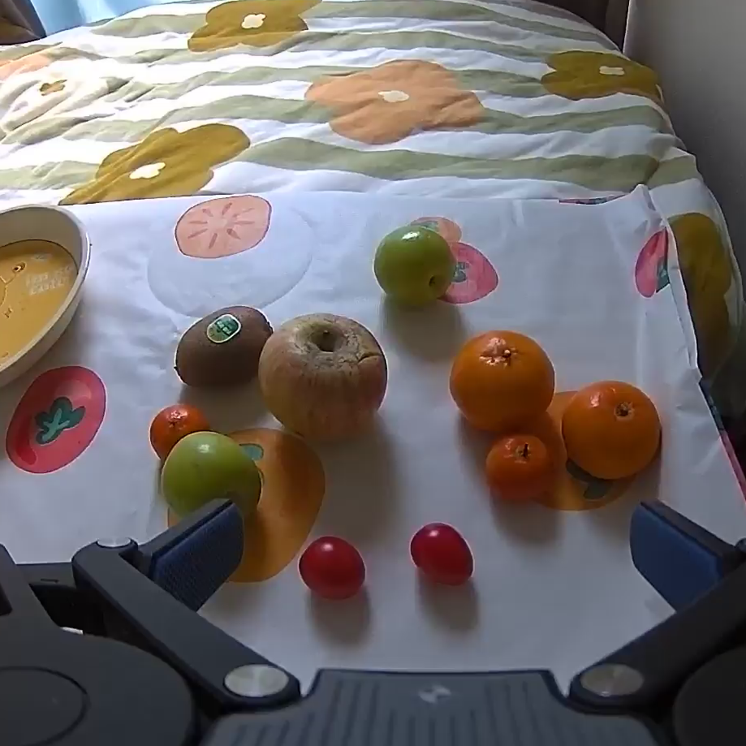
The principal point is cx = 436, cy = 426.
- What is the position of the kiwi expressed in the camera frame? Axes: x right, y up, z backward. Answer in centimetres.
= (-12.5, 1.1, -35.0)
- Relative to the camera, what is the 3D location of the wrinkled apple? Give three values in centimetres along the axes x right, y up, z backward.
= (-5.6, -0.5, -31.0)
